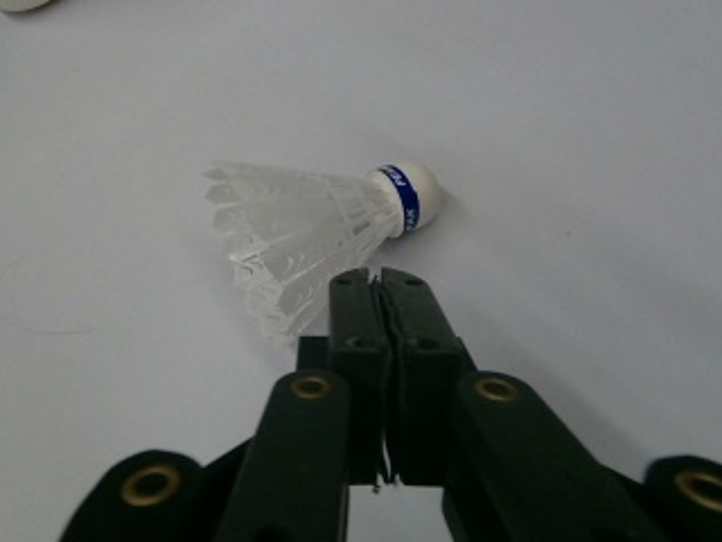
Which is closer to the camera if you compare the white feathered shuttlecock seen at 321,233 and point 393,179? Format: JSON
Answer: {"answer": "white feathered shuttlecock seen at 321,233"}
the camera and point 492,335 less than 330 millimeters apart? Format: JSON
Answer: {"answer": true}
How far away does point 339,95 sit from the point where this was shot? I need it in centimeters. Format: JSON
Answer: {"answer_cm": 22.5}
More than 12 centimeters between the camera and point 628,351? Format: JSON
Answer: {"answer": true}
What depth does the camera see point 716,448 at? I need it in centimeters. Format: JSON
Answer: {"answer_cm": 14.3}
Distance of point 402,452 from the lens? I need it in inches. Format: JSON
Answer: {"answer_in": 2.9}
